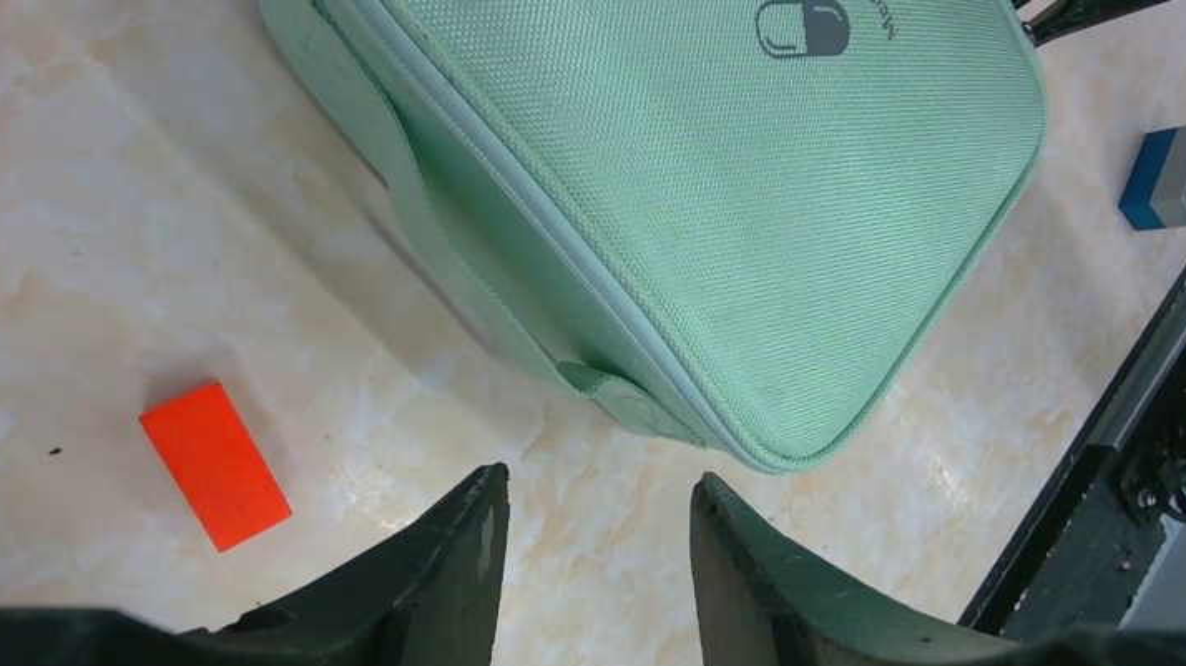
The longest side of the orange block is approximately 4.9 cm.
In camera coordinates, the orange block has a depth of 22.2 cm.
